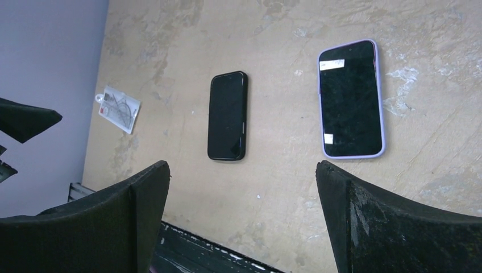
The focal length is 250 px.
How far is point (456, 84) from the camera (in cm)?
26.6
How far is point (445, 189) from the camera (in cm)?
26.3
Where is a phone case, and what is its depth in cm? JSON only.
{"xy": [377, 62], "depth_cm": 29.8}
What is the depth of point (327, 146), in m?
0.324
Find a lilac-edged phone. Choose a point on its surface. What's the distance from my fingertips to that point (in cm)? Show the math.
Where the fingertips would meet: at (242, 165), depth ≈ 15.0 cm
Lilac-edged phone: at (348, 66), depth ≈ 31.7 cm
Ahead = object depth - fingertip depth = 31.7 - 15.0 = 16.7 cm
Right of the fingertips ≈ 13.5 cm
Down from the fingertips ≈ -11.0 cm
Straight-line distance = √(ahead² + right² + down²) = √(16.7² + 13.5² + (-11.0)²) = 24.1 cm
